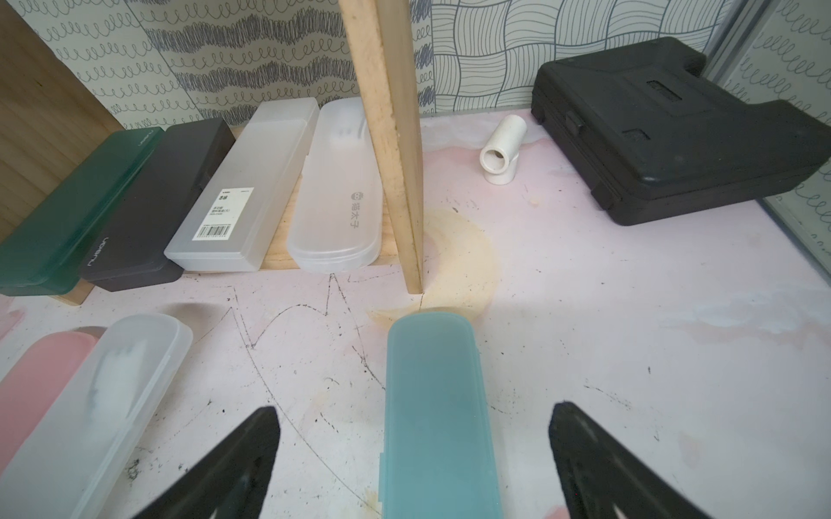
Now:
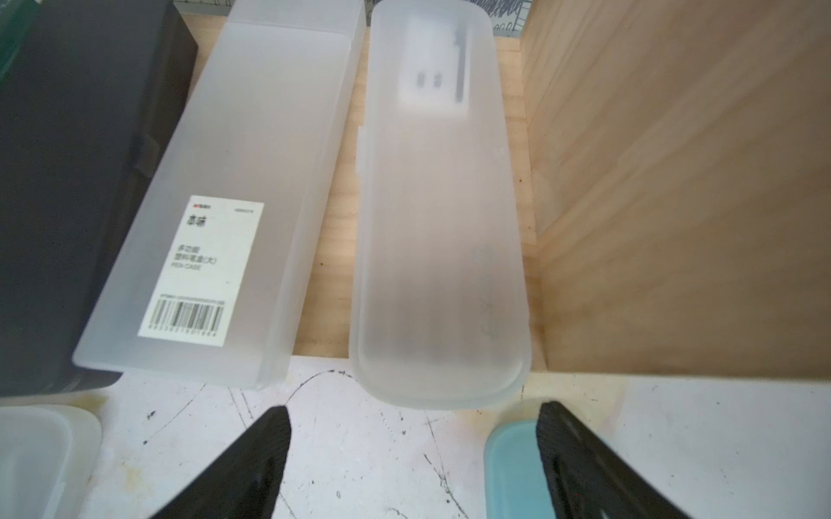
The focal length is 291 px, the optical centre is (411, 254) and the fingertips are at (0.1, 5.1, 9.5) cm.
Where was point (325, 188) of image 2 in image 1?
[288, 184]
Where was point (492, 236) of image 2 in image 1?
[364, 188]
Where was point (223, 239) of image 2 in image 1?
[233, 202]
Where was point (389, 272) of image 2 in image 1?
[309, 208]
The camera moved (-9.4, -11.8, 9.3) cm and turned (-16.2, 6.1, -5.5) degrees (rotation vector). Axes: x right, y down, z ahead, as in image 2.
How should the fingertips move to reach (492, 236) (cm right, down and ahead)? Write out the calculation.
In image 1: (364, 188)
Lens distortion: small
With the camera's turn undone = (364, 188) rotated by (16.2, -6.1, 5.5) degrees = (336, 83)
Parallax in x = 336 − 492 = -156 px
Pixels from centre = 336 − 411 = -75 px
Depth = (focal length × move right − pixels from centre × move ahead) ÷ parallax = (291 × (-9.4) − (-75) × 9.3) ÷ (-156) = (-2735.4 − (-697.5)) ÷ (-156) = -2037.9 ÷ (-156) = 13.1 cm
Right of the camera = (x − centre x) × depth ÷ focal length = (492 − 411) × 13.1 ÷ 291 = 3.6 cm
Down from the camera = (y − centre y) × depth ÷ focal length = (236 − 254) × 13.1 ÷ 291 = -0.8 cm
Offset = (right, down, depth) − fingertips = (3.6, -0.8, 13.1) − (0.1, 5.1, 9.5) = (3.5, -5.9, 3.6) cm
Between the fingers? no
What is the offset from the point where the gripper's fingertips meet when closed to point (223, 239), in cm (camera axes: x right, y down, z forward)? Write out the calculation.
In image 1: (233, 202)
Lens distortion: small
With the camera's turn undone = (233, 202) rotated by (16.2, -6.1, 5.5) degrees = (175, 79)
Parallax in y = 79 − 239 = -160 px
Pixels from centre = 79 − 254 = -175 px
Depth = (focal length × move down − pixels from centre × move ahead) ÷ parallax = (291 × (-11.8) − (-175) × 9.3) ÷ (-160) = (-3433.8 − (-1627.5)) ÷ (-160) = -1806.3 ÷ (-160) = 11.3 cm
Right of the camera = (x − centre x) × depth ÷ focal length = (223 − 411) × 11.3 ÷ 291 = -7.3 cm
Down from the camera = (y − centre y) × depth ÷ focal length = (239 − 254) × 11.3 ÷ 291 = -0.6 cm
Offset = (right, down, depth) − fingertips = (-7.3, -0.6, 11.3) − (0.1, 5.1, 9.5) = (-7.4, -5.7, 1.8) cm
Between the fingers? no
